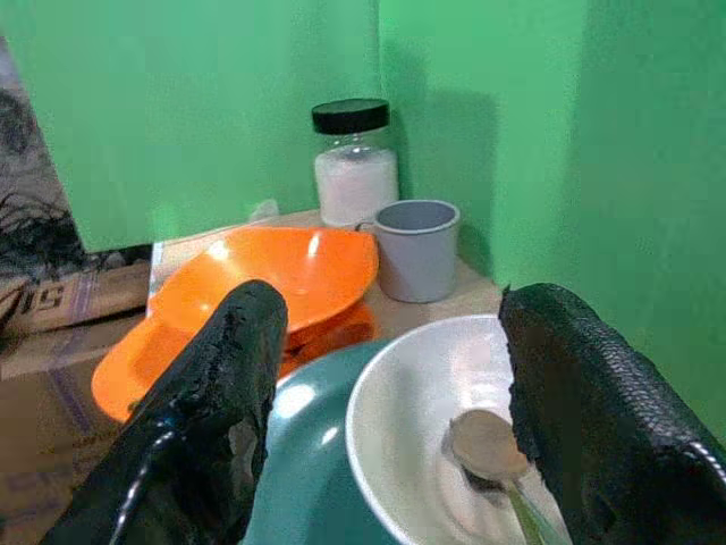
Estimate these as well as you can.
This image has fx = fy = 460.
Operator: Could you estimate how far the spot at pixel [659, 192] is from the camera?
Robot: 272 mm.
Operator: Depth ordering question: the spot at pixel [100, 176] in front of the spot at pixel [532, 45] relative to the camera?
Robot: No.
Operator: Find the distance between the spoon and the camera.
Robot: 265 mm.
